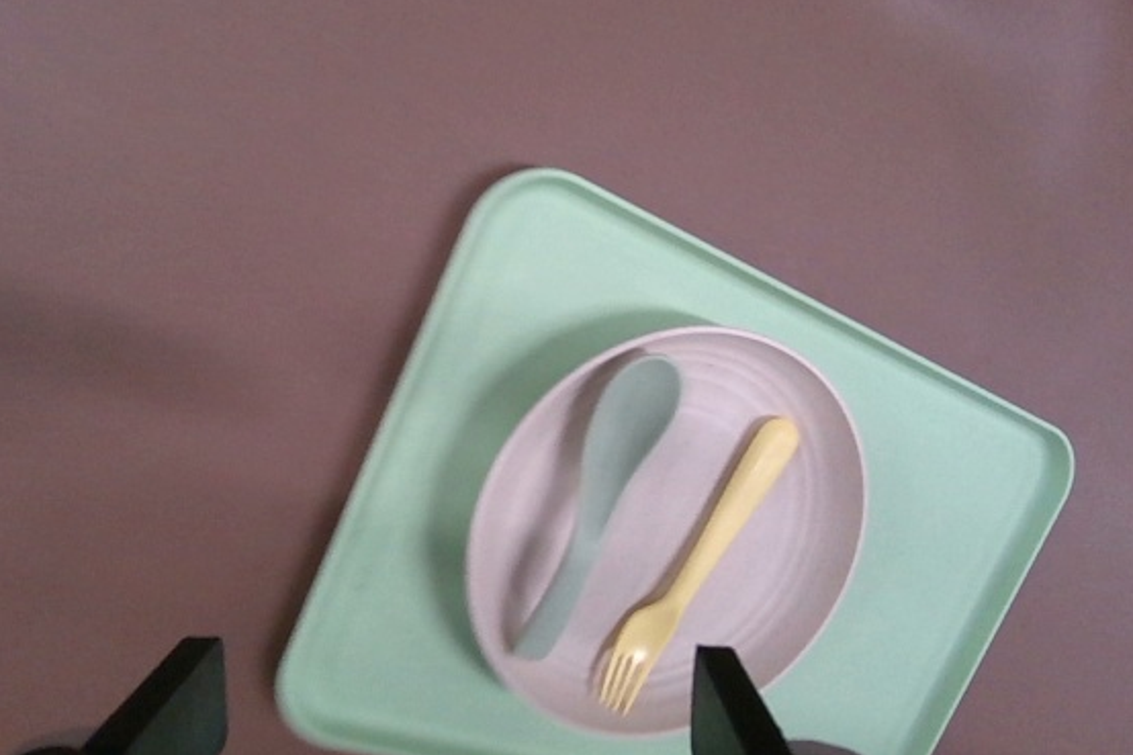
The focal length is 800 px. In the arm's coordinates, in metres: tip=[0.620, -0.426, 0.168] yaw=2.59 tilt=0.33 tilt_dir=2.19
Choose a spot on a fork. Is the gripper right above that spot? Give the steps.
Fork: at (641, 637)
Going straight down, the gripper lands at: (357, 455)
Gap right in the image ≈ 0.122 m
Gap up in the image ≈ -0.095 m
Image right, in the arm's axes = (cos(yaw), sin(yaw)) = (cos(2.59), sin(2.59)) = (-0.852, 0.524)
Image up, in the arm's axes = (-sin(yaw), cos(yaw)) = (-0.524, -0.852)
Move = gap right · image right + gap up · image up = 0.122 · (-0.852, 0.524) + (-0.095) · (-0.524, -0.852) = (-0.054, 0.145) m
New position = tip + move = (0.620, -0.426) + (-0.054, 0.145) = (0.566, -0.281) m
Distance to move = √((-0.054)² + 0.145²) = 0.155 m
Lined up (within 0.02 m)? 0.155 ≥ 0.02, so no
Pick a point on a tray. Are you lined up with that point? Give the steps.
Tray: at (559, 273)
Going straight down, the gripper lands at: (357, 455)
Gap right in the image ≈ 0.088 m
Gap up in the image ≈ 0.071 m
Image right, in the arm's axes = (cos(yaw), sin(yaw)) = (cos(2.59), sin(2.59)) = (-0.852, 0.524)
Image up, in the arm's axes = (-sin(yaw), cos(yaw)) = (-0.524, -0.852)
Move = gap right · image right + gap up · image up = 0.088 · (-0.852, 0.524) + 0.071 · (-0.524, -0.852) = (-0.112, -0.014) m
New position = tip + move = (0.620, -0.426) + (-0.112, -0.014) = (0.508, -0.440) m
Distance to move = √((-0.112)² + (-0.014)²) = 0.113 m
Lined up (within 0.02 m)? 0.113 ≥ 0.02, so no
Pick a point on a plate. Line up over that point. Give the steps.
Plate: at (763, 604)
Going straight down, the gripper lands at: (357, 455)
Gap right in the image ≈ 0.192 m
Gap up in the image ≈ -0.094 m
Image right, in the arm's axes = (cos(yaw), sin(yaw)) = (cos(2.59), sin(2.59)) = (-0.852, 0.524)
Image up, in the arm's axes = (-sin(yaw), cos(yaw)) = (-0.524, -0.852)
Move = gap right · image right + gap up · image up = 0.192 · (-0.852, 0.524) + (-0.094) · (-0.524, -0.852) = (-0.114, 0.181) m
New position = tip + move = (0.620, -0.426) + (-0.114, 0.181) = (0.506, -0.245) m
Distance to move = √((-0.114)² + 0.181²) = 0.214 m
Lined up before the move (within 0.02 m)? 0.214 ≥ 0.02, so no
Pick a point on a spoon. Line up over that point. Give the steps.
Spoon: at (637, 402)
Going straight down, the gripper lands at: (357, 455)
Gap right in the image ≈ 0.118 m
Gap up in the image ≈ 0.016 m
Image right, in the arm's axes = (cos(yaw), sin(yaw)) = (cos(2.59), sin(2.59)) = (-0.852, 0.524)
Image up, in the arm's axes = (-sin(yaw), cos(yaw)) = (-0.524, -0.852)
Move = gap right · image right + gap up · image up = 0.118 · (-0.852, 0.524) + 0.016 · (-0.524, -0.852) = (-0.109, 0.048) m
New position = tip + move = (0.620, -0.426) + (-0.109, 0.048) = (0.511, -0.378) m
Distance to move = √((-0.109)² + 0.048²) = 0.119 m
Lined up before the move (within 0.02 m)? 0.119 ≥ 0.02, so no
